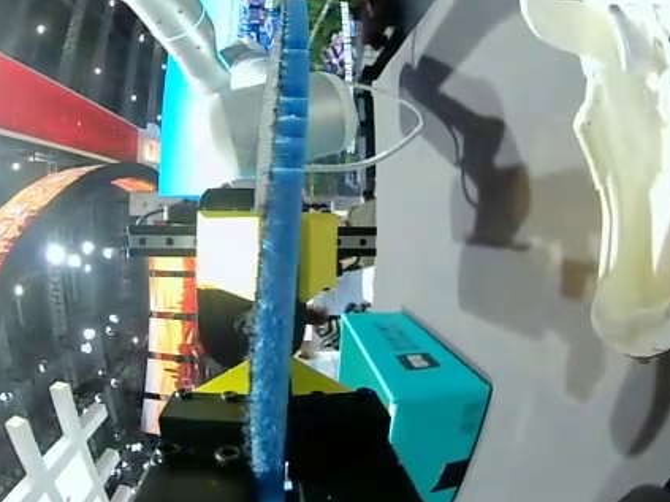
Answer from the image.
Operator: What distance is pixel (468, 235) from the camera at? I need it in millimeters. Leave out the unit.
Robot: 477
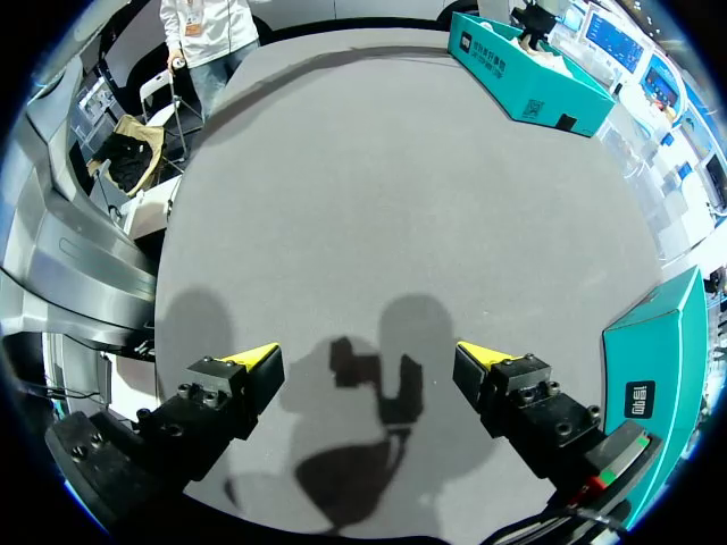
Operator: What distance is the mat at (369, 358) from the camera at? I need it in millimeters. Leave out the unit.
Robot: 218
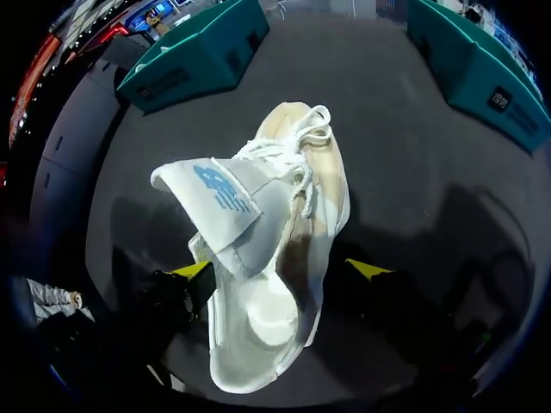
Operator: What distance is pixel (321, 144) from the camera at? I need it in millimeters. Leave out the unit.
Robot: 128
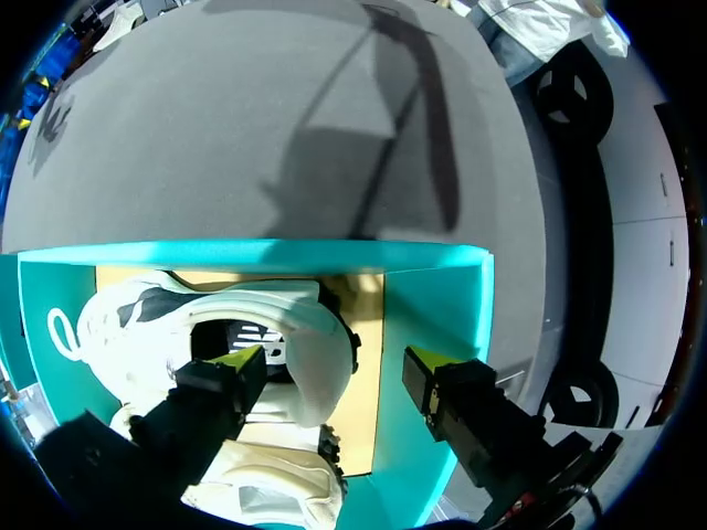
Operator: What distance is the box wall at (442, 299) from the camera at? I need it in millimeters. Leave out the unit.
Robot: 118
